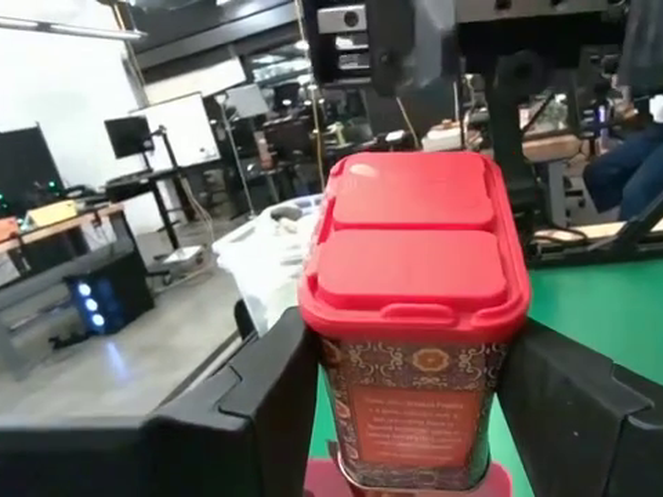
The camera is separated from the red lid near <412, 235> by 0.1 metres.
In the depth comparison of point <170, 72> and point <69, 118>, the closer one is point <69, 118>.
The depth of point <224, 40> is 5.0 metres.
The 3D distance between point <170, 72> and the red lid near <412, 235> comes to 5.7 metres.
